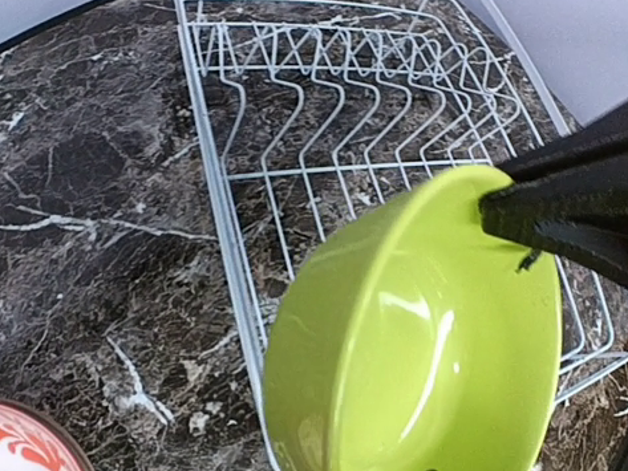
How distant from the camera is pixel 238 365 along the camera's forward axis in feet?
0.984

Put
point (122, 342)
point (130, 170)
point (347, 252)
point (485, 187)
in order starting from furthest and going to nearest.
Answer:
point (130, 170), point (122, 342), point (485, 187), point (347, 252)

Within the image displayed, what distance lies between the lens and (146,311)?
0.965 feet

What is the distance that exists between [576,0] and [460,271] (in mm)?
617

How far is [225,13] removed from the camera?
431mm

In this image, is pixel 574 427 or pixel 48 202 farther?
pixel 574 427

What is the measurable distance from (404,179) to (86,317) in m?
0.290

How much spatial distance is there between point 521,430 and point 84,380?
257mm

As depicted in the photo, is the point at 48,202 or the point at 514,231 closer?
the point at 514,231

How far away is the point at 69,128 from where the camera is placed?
1.077 feet

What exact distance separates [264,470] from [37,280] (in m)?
0.205

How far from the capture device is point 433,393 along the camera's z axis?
153mm

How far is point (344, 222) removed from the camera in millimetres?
371

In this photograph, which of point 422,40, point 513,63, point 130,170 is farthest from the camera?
point 513,63

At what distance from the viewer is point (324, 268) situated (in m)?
0.097

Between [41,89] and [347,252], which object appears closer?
[347,252]

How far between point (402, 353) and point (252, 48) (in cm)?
36.3

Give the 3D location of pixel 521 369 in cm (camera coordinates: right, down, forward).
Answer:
(7.4, 4.6, 14.6)

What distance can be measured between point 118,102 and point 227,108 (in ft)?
0.311

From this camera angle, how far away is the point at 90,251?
11.69 inches

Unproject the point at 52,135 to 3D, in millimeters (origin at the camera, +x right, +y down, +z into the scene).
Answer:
(-210, -83, 321)

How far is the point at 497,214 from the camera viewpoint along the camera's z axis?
0.398 ft

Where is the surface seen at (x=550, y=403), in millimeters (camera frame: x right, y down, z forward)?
(84, 57, 138)
